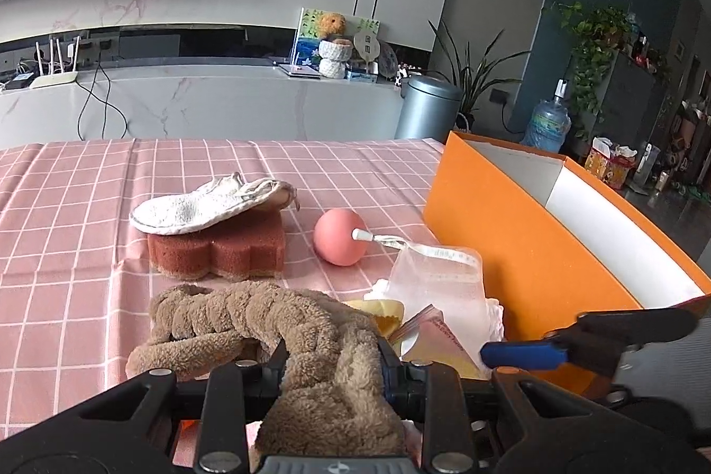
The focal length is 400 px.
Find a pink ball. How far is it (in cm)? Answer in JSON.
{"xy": [334, 242], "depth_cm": 35.9}
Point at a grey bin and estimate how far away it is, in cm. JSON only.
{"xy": [431, 101], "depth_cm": 151.2}
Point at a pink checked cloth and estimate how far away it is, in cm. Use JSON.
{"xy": [34, 283], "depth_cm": 28.2}
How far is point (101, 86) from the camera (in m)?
1.154
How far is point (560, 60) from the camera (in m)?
2.151
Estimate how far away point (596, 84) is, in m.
2.128
